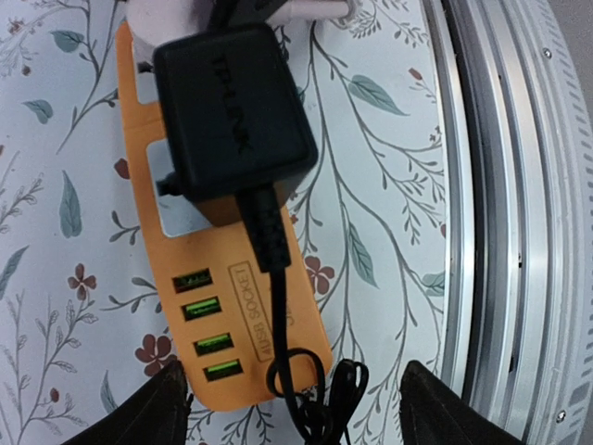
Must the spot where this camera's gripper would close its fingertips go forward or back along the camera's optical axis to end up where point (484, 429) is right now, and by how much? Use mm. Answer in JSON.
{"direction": "back", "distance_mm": 41}

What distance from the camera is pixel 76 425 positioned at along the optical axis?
10.6 centimetres

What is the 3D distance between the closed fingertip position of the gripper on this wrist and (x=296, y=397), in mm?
10

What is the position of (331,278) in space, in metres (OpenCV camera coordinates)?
(0.016, 0.026, 0.133)

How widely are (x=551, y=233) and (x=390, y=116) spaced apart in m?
0.132

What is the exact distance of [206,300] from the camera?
0.095 m

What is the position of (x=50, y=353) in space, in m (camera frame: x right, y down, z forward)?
(-0.115, 0.064, 0.109)

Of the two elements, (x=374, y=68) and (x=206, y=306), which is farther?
(x=374, y=68)

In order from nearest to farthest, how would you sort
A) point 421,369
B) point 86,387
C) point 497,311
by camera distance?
point 421,369 < point 86,387 < point 497,311

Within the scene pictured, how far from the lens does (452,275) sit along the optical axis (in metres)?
0.148

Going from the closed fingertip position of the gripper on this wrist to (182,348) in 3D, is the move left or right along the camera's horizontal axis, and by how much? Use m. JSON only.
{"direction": "left", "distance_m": 0.036}

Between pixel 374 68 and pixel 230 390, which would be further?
pixel 374 68

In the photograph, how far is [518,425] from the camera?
0.137m

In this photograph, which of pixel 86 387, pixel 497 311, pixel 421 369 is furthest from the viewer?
pixel 497 311

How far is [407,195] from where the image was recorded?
0.143 metres

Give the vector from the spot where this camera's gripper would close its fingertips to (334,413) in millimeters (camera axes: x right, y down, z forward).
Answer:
(14, 17, 4)

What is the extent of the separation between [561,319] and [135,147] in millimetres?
255

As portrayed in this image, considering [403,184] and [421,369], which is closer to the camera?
[421,369]

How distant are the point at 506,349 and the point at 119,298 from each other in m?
0.201

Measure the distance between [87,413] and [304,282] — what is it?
0.409 ft

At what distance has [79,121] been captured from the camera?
12.5cm

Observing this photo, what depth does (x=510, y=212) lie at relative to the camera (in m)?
0.152

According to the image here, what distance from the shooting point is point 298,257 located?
101mm

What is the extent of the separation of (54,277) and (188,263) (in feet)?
0.264

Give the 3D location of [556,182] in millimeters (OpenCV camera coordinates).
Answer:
(176, -24, 161)

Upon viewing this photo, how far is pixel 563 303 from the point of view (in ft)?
0.495
